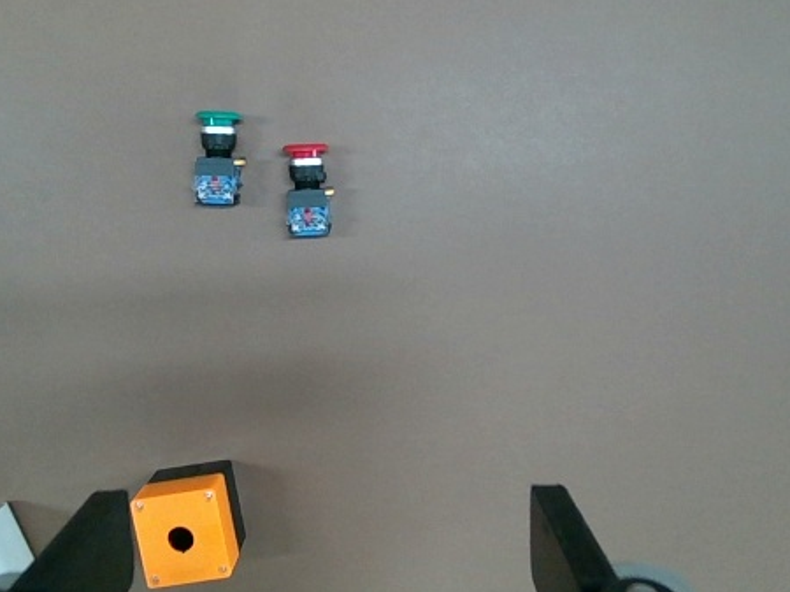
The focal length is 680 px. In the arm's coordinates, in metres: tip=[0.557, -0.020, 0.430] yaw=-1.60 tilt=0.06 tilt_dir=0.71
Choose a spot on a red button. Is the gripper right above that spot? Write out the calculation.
Red button: pixel (306, 188)
Where the gripper would land: (379, 284)
Gap right in the picture ≈ -0.060 m
Gap up in the picture ≈ 0.084 m
Picture right, in the arm's axes = (cos(yaw), sin(yaw)) = (cos(-1.60), sin(-1.60)) = (-0.029, -1.000)
Picture up, in the arm's axes = (-sin(yaw), cos(yaw)) = (1.000, -0.029)
Move = gap right × picture right + gap up × picture up = -0.060 × (-0.029, -1.000) + 0.084 × (1.000, -0.029) = (0.086, 0.058) m
Target = tip + move = (0.557, -0.020) + (0.086, 0.058) = (0.643, 0.038) m
Distance to move = √(0.086² + 0.058²) = 0.104 m
Lined up (within 0.02 m)? 0.104 ≥ 0.02, so no
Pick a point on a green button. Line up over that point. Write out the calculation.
Green button: pixel (216, 155)
Where the gripper would land: (379, 284)
Gap right in the picture ≈ -0.135 m
Gap up in the picture ≈ 0.113 m
Picture right, in the arm's axes = (cos(yaw), sin(yaw)) = (cos(-1.60), sin(-1.60)) = (-0.029, -1.000)
Picture up, in the arm's axes = (-sin(yaw), cos(yaw)) = (1.000, -0.029)
Move = gap right × picture right + gap up × picture up = -0.135 × (-0.029, -1.000) + 0.113 × (1.000, -0.029) = (0.117, 0.132) m
Target = tip + move = (0.557, -0.020) + (0.117, 0.132) = (0.674, 0.112) m
Distance to move = √(0.117² + 0.132²) = 0.176 m
Lined up before the move (within 0.02 m)? 0.176 ≥ 0.02, so no
